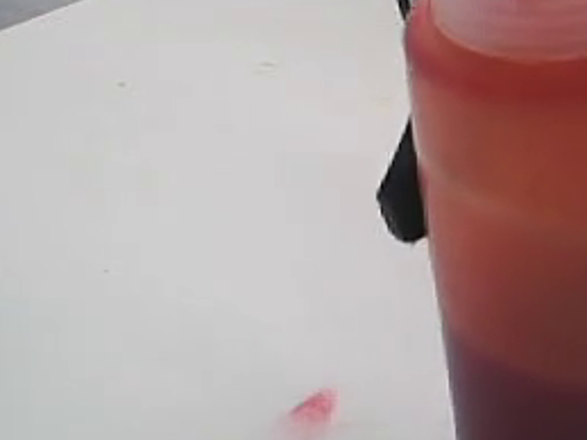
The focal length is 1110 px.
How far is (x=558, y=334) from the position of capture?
27.1cm

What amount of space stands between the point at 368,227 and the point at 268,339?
0.083 m

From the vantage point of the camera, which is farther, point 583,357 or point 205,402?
point 205,402

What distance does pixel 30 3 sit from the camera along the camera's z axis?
64.9 centimetres

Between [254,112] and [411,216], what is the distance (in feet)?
0.873

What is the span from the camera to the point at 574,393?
0.281 metres

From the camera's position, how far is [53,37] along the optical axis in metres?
0.628

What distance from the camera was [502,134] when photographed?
237 millimetres

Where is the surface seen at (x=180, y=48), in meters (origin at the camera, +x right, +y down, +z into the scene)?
(-0.063, -0.095, 0.624)

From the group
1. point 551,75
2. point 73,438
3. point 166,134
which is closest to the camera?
point 551,75

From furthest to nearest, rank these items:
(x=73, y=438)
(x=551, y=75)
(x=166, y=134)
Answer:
(x=166, y=134), (x=73, y=438), (x=551, y=75)

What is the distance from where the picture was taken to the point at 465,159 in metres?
0.249

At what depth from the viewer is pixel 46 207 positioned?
1.613ft

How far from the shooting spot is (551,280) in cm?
26.0

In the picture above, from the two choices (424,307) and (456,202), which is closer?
(456,202)

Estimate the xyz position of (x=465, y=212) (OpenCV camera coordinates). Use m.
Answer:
(0.040, -0.002, 0.261)

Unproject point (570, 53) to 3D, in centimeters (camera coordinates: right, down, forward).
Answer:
(5.7, -3.4, 22.5)

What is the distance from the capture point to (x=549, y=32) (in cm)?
22.3

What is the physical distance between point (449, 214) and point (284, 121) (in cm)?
30.0

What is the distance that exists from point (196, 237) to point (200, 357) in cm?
7.3

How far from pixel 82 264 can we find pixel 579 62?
277 mm

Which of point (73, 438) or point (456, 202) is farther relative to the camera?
point (73, 438)

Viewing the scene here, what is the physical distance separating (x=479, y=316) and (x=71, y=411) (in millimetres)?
166
